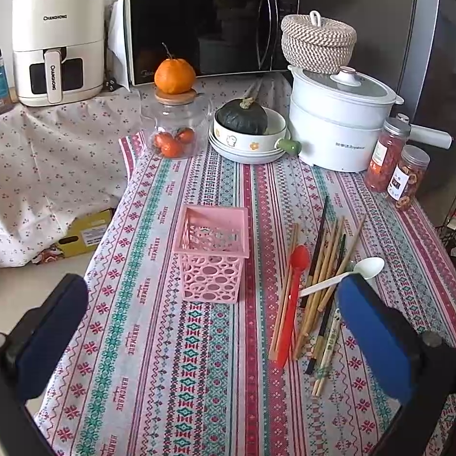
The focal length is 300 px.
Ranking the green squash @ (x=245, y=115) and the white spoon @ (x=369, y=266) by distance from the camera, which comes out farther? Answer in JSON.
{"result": "green squash"}
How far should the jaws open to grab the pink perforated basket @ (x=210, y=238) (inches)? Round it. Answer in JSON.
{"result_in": 3}
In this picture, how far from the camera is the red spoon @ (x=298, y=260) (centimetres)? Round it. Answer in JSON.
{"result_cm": 40}
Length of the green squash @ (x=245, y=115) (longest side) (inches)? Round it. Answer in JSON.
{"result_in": 4}
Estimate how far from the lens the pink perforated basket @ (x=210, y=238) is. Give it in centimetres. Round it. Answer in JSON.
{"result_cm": 37}
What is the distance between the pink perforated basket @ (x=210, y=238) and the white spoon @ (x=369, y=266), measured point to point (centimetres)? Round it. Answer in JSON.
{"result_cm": 24}
